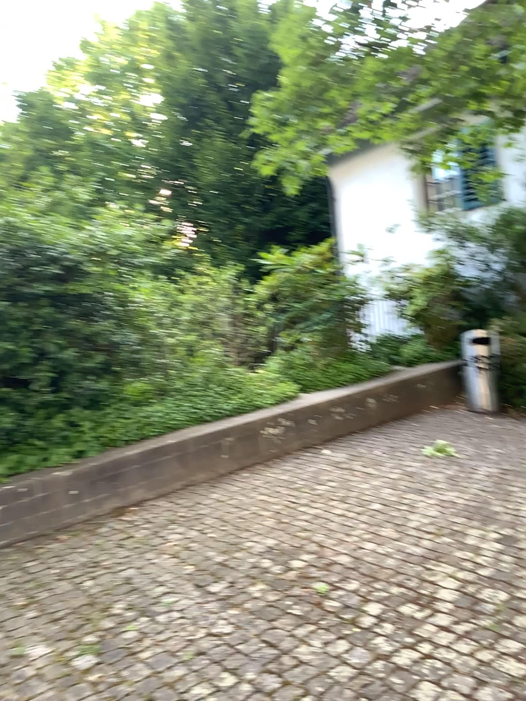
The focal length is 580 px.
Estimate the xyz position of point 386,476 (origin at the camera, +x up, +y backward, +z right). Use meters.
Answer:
(-0.97, -4.23, 0.90)

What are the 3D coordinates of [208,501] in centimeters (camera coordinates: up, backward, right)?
(-110, -404, -37)

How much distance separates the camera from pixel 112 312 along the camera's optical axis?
4707 millimetres

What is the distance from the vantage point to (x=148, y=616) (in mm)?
2539

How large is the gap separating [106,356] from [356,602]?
9.81 ft

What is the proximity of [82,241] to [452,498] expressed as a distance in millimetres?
3056

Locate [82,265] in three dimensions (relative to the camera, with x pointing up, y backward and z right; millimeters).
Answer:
(567, -4277, -1318)

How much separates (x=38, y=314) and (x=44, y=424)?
84cm

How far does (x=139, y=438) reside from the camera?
15.8ft

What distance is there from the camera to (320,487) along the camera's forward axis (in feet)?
13.5

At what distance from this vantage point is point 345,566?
2852 mm

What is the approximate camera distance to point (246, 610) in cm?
252

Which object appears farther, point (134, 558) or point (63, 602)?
point (134, 558)

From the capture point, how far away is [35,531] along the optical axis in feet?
12.1

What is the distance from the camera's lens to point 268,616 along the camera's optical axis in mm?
2457

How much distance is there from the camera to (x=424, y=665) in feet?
6.70

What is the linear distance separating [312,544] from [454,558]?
74 centimetres

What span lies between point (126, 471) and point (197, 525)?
3.70ft

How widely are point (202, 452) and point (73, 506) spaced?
1251 millimetres
